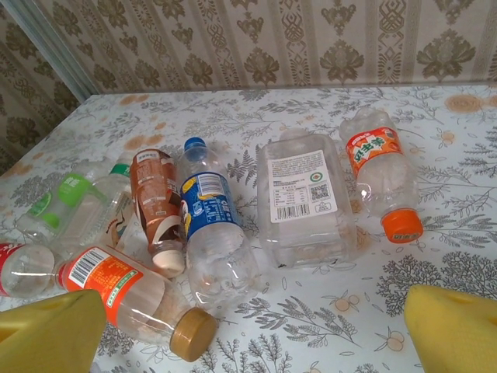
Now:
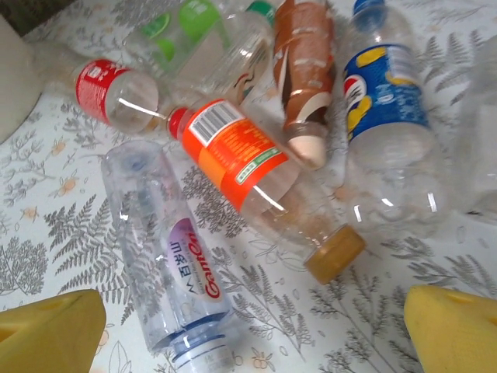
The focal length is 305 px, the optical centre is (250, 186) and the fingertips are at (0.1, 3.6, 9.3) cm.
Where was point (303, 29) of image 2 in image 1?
[144, 178]
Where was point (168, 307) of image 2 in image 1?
out of view
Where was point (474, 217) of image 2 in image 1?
[285, 267]
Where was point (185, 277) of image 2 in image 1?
out of view
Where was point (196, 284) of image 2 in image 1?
out of view
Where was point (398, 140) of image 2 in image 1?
[211, 235]
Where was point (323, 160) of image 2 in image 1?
[182, 264]
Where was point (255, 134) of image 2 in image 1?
[118, 265]
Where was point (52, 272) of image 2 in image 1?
out of view
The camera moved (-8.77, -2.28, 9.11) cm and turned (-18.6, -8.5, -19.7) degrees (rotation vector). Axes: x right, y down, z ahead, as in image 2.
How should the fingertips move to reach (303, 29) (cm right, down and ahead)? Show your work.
In image 1: (144, 178)
Lens distortion: small
Without the rotation = (144, 178) rotated by (18.6, 8.5, 19.7) degrees = (212, 48)
Disparity in x = 212 - 303 = -91 px
Pixels from centre = 212 - 250 = -38 px
Depth = (focal length * move right - pixels from centre * move ahead) / disparity = (305 * (-8.77) - (-38) * 9.11) / (-91) = (-2674.85 - (-346.18)) / (-91) = -2328.67 / (-91) = 25.6 cm
Right of the camera ≈ 4.4 cm
Down from the camera ≈ -13.4 cm
Offset = (right, down, depth) - fingertips = (4.4, -13.4, 25.6) - (0.1, 3.6, 9.3) = (4.3, -17.0, 16.3) cm
Between the fingers? no
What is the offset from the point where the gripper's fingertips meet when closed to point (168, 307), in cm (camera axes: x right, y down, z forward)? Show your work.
In image 1: out of view, so can't triangulate
Estimated depth ≈ 17.8 cm
Right of the camera = (x - centre x) * depth / focal length = (168 - 250) * 17.8 / 305 = -4.8 cm
Down from the camera = (y - centre y) * depth / focal length = (307 - 186) * 17.8 / 305 = 7.1 cm
Offset = (right, down, depth) - fingertips = (-4.8, 7.1, 17.8) - (0.1, 3.6, 9.3) = (-4.9, 3.5, 8.5) cm
Between the fingers? no
